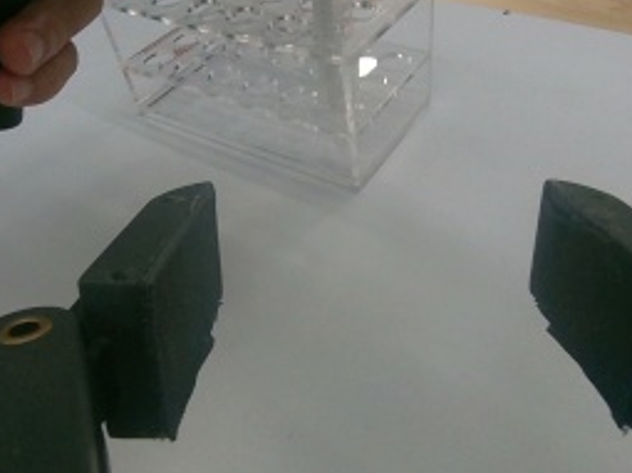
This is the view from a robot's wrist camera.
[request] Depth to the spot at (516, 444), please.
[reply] 17.4cm from the camera.
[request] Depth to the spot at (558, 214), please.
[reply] 9.1cm from the camera.
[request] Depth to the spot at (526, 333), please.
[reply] 20.0cm from the camera.
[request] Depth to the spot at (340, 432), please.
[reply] 18.3cm from the camera.
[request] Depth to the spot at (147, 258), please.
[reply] 7.7cm from the camera.
